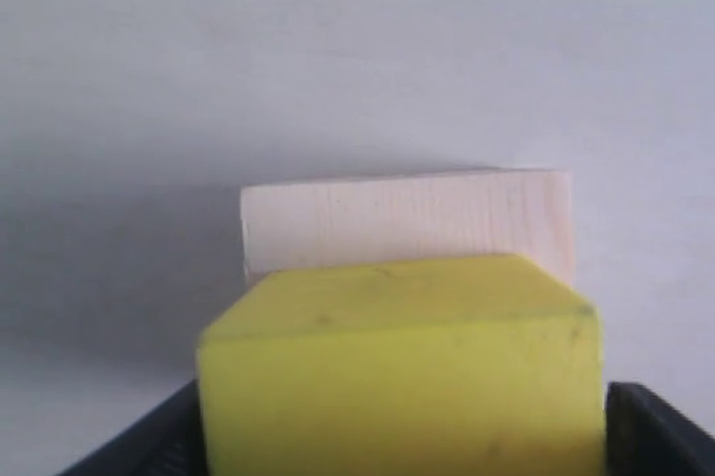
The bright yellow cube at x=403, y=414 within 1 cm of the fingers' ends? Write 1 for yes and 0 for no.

0

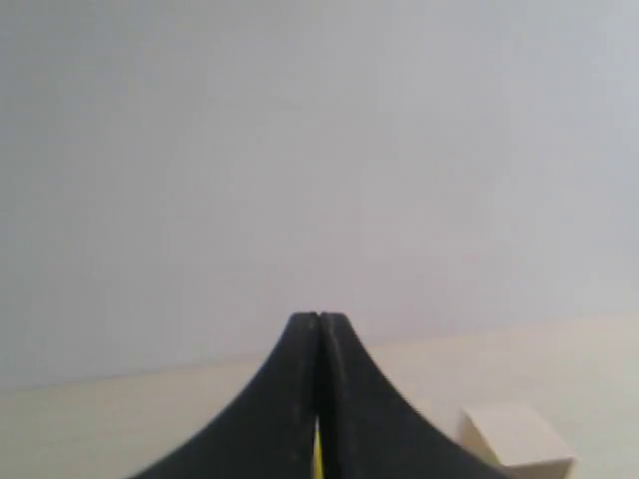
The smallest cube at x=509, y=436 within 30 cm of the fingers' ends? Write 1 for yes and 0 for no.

0

